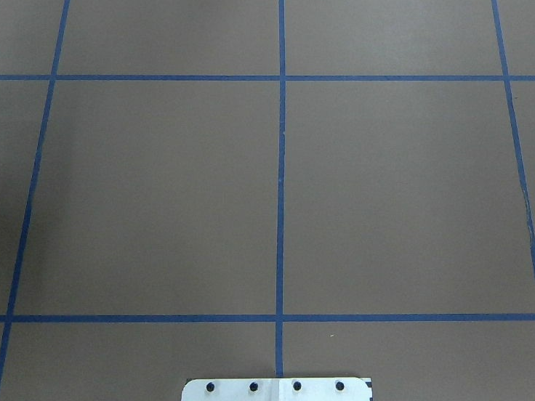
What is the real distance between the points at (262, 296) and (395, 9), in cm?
57.2
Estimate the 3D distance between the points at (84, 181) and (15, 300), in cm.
20.1
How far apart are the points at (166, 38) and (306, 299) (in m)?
0.525
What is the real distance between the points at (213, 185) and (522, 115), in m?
0.548
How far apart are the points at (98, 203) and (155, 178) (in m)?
0.099
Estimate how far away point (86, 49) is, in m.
0.916
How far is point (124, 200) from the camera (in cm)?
82.2
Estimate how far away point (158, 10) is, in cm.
94.4
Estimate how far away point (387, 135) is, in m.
0.864
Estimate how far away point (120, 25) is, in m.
0.934
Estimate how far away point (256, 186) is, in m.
0.829
